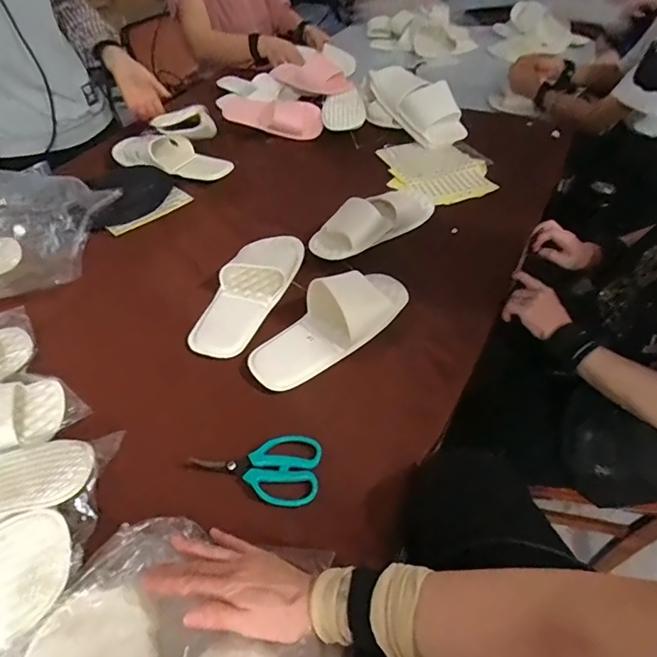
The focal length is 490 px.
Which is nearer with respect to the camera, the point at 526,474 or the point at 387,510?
the point at 387,510

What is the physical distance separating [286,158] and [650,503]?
0.984m

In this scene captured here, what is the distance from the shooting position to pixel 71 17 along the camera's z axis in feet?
3.610

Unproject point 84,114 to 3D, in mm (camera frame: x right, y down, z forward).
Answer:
(-551, -485, 1103)

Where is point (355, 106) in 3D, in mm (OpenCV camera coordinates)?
(63, -514, 1128)

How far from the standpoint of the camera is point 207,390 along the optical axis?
0.653 meters

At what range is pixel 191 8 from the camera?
1.465m

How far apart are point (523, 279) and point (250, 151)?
0.638 meters

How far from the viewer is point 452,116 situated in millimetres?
1070

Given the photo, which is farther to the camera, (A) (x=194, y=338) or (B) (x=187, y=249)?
(B) (x=187, y=249)

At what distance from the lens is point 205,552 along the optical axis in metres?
0.487

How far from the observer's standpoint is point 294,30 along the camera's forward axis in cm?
176.1

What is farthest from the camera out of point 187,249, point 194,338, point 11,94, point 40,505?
point 11,94

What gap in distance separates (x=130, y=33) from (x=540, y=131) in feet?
4.962

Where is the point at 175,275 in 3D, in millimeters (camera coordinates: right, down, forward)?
(-256, -89, 817)

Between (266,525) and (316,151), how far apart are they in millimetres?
824

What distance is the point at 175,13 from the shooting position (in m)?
1.504

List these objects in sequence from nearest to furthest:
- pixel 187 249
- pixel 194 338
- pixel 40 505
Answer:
pixel 40 505 → pixel 194 338 → pixel 187 249

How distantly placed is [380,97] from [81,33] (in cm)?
69.5

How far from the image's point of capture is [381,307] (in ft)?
2.314

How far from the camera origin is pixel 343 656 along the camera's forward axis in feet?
1.424

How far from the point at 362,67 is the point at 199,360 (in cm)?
150.9

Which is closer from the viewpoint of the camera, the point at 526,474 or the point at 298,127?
the point at 526,474
